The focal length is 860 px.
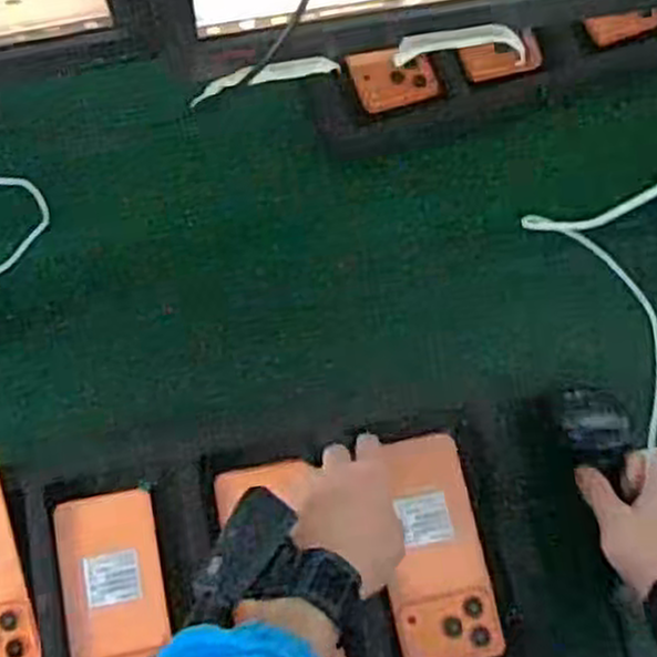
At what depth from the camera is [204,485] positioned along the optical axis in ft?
2.230

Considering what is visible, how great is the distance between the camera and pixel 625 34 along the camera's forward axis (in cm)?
83.4

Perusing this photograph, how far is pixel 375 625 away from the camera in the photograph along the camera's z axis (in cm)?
65.1

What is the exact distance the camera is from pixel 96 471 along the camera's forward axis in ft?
2.179

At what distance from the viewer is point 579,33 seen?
84.9 centimetres

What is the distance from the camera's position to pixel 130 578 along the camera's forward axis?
652 mm

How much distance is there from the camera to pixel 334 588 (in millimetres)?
526

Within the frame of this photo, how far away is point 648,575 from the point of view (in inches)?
25.01

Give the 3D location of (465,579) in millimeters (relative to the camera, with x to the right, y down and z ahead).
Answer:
(97, 183, 663)

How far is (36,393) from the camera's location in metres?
0.656

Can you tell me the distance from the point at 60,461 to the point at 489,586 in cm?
33.6

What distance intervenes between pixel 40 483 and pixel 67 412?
0.185 feet

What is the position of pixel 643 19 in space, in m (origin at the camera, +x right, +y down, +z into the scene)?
(0.297, -0.297, 0.835)

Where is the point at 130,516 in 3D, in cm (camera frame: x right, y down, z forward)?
(-15.5, 14.3, 66.2)

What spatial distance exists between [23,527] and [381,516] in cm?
27.3
